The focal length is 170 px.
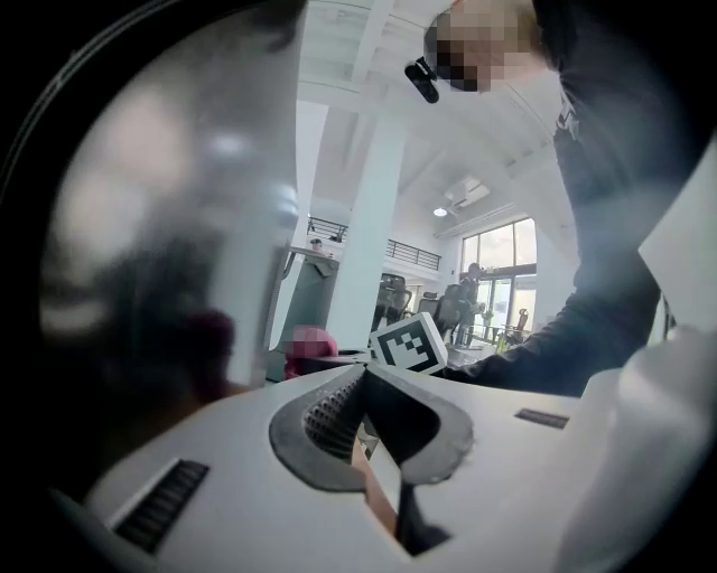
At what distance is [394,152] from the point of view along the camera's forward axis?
950 mm

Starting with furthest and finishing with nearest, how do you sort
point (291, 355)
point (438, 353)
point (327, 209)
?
1. point (327, 209)
2. point (291, 355)
3. point (438, 353)

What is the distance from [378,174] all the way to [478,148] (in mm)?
1407

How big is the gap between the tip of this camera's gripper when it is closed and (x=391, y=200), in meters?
0.97

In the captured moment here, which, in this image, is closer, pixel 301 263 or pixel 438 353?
pixel 438 353

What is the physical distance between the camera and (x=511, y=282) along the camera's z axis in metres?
4.36

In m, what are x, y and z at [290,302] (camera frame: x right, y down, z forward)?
(-0.530, 0.159, 1.190)

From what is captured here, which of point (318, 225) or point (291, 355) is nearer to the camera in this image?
point (291, 355)

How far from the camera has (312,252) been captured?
1255 millimetres

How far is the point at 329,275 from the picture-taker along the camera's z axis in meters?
1.26

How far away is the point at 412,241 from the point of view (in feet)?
22.75

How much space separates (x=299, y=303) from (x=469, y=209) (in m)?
6.63

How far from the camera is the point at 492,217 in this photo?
4827mm

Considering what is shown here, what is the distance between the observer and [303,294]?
1218mm

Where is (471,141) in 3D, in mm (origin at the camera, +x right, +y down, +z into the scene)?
(1106, -1430, 1256)

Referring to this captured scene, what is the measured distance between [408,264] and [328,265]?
6164 mm

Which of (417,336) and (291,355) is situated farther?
(291,355)

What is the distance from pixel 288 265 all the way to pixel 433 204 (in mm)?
6435

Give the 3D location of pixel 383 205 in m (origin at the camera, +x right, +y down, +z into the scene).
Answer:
(0.119, -0.428, 0.905)

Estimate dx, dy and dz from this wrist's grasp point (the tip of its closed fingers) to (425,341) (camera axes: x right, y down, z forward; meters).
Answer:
(0.056, 0.009, 0.052)

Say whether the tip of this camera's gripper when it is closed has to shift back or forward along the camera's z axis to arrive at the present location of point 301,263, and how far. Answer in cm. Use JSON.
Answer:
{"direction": "forward", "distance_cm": 111.5}

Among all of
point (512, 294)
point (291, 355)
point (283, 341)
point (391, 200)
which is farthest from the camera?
point (512, 294)

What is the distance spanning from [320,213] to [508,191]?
607.2 cm

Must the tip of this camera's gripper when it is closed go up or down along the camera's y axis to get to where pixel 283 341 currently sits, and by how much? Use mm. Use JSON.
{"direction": "down", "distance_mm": 388}

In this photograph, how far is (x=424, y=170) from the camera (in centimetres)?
450.3

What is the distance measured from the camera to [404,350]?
6.48 inches

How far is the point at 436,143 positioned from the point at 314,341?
6.169ft
